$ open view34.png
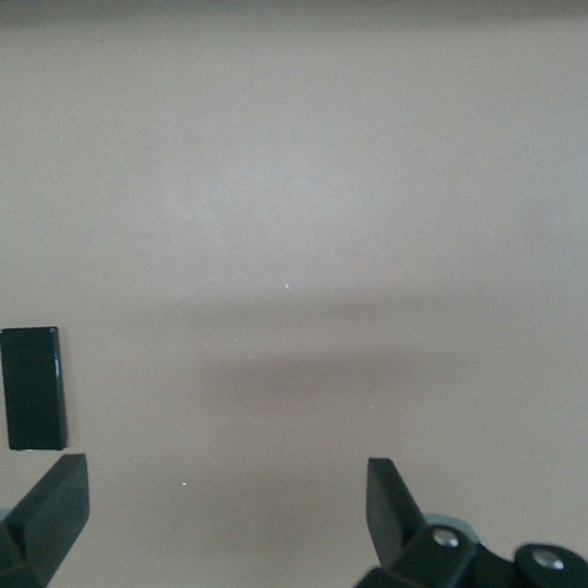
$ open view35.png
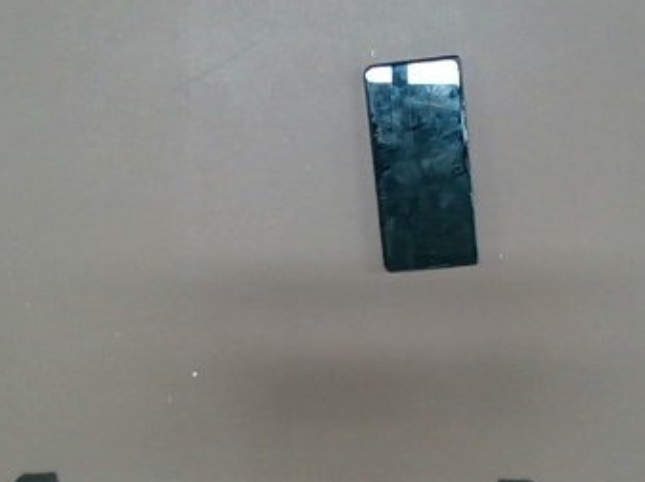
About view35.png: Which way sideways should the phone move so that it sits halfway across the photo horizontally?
Left
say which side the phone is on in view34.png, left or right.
Left
